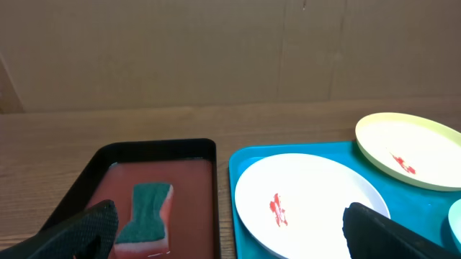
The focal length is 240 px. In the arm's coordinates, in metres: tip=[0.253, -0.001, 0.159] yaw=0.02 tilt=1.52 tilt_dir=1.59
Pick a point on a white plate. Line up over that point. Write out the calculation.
White plate: pixel (302, 201)
Going straight down, the gripper lands: below the image
Offset right in the image ≈ 0.097 m
Offset up in the image ≈ 0.163 m
Image right, in the arm's axes = (cos(yaw), sin(yaw)) = (cos(0.02), sin(0.02)) = (1.000, 0.020)
Image up, in the arm's axes = (-sin(yaw), cos(yaw)) = (-0.020, 1.000)
Move = offset right × image right + offset up × image up = 0.097 × (1.000, 0.020) + 0.163 × (-0.020, 1.000) = (0.094, 0.165) m
Goal = tip + move = (0.253, -0.001) + (0.094, 0.165) = (0.347, 0.164) m
Length of the move = √(0.094² + 0.165²) = 0.190 m
Lined up to begin with (within 0.02 m)? 0.190 ≥ 0.02, so no
